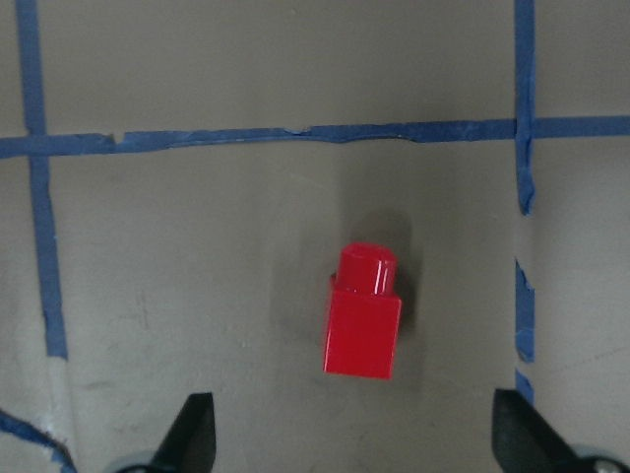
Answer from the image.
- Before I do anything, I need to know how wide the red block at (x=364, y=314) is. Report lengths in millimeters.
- 30 millimetres
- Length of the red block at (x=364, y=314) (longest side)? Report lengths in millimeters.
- 61 millimetres
